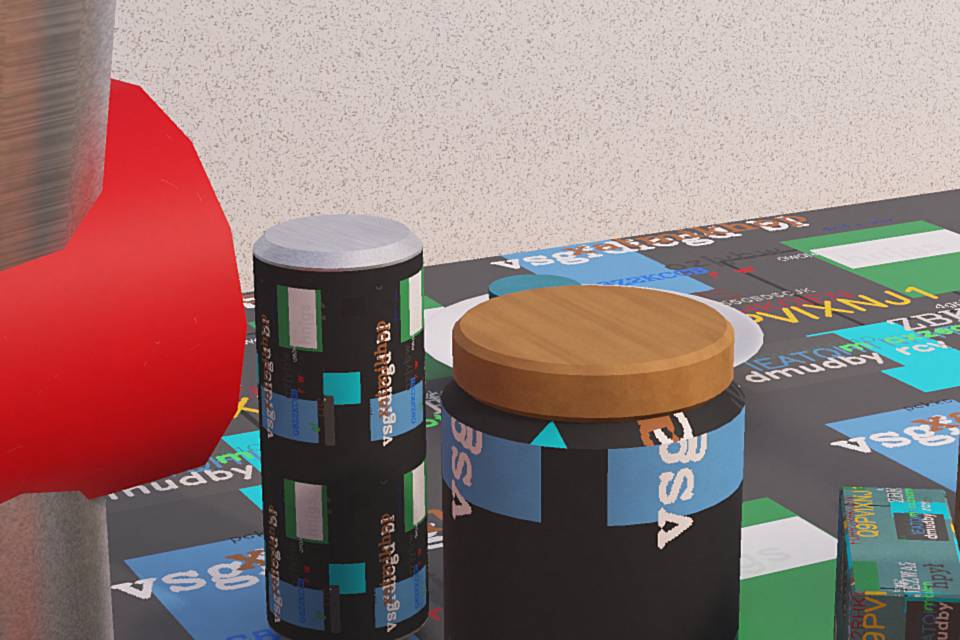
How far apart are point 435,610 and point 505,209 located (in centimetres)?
52.5

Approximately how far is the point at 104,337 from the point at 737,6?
84.0 cm

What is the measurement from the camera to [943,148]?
1389 mm

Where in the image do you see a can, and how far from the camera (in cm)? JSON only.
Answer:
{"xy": [342, 427], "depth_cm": 70.2}

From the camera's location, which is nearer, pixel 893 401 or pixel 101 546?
pixel 101 546

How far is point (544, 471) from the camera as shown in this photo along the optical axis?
564 mm

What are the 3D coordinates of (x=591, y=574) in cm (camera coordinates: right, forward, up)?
(2.8, 57.0, -6.3)

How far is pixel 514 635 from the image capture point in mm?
581

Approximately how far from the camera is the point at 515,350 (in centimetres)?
57.0

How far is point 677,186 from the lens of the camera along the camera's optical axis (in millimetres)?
1309

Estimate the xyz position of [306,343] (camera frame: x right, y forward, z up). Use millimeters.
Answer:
(-53, 695, -7)

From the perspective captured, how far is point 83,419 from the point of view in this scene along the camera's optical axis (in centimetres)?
51.2

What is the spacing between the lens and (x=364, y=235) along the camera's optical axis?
2.320ft

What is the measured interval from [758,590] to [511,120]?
520mm

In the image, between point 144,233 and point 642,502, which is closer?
point 144,233

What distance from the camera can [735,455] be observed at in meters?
0.585

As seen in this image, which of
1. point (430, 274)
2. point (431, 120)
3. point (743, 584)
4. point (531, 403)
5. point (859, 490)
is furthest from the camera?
point (431, 120)

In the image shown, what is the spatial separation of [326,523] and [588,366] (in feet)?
0.583
